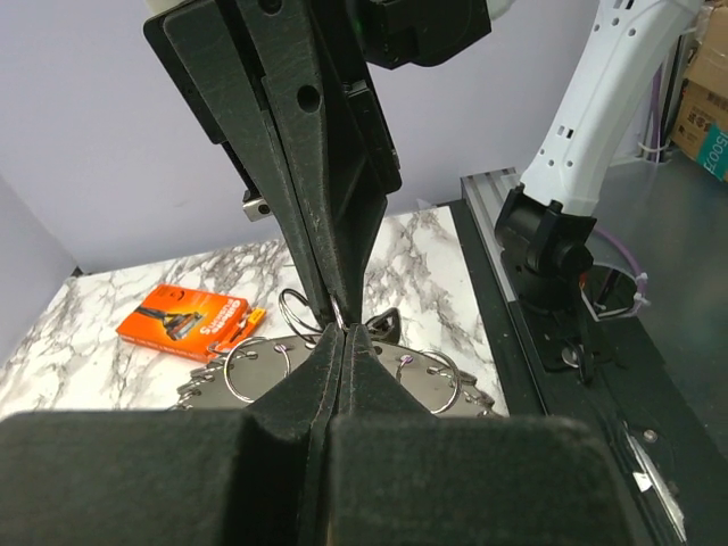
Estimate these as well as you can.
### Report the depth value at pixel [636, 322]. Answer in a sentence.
Seen from the camera, pixel [636, 322] lies at a depth of 48.5 cm.

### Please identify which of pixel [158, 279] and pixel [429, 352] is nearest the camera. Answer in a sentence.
Depth-wise, of pixel [158, 279] and pixel [429, 352], the nearer is pixel [429, 352].

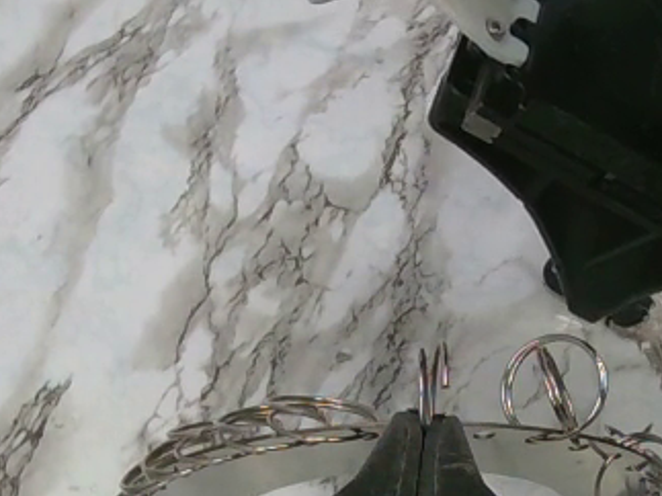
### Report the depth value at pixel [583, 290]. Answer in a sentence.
Seen from the camera, pixel [583, 290] lies at a depth of 27.8 cm.

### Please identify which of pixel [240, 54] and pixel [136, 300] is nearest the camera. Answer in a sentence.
Depth-wise, of pixel [240, 54] and pixel [136, 300], the nearer is pixel [136, 300].

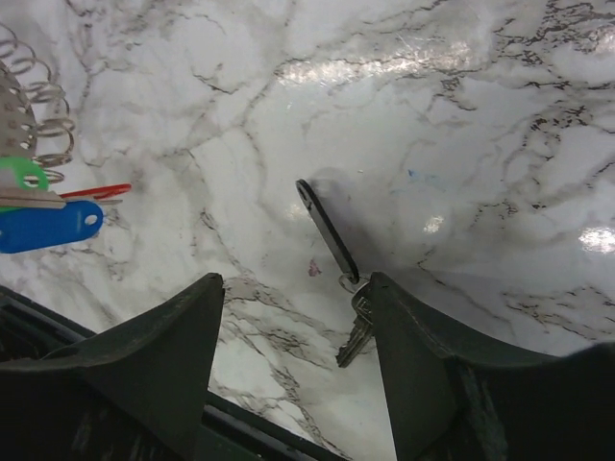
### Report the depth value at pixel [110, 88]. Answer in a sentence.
Seen from the camera, pixel [110, 88] lies at a depth of 21.9 cm.

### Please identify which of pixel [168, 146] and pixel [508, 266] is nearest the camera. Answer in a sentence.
Depth-wise, of pixel [168, 146] and pixel [508, 266], the nearer is pixel [508, 266].

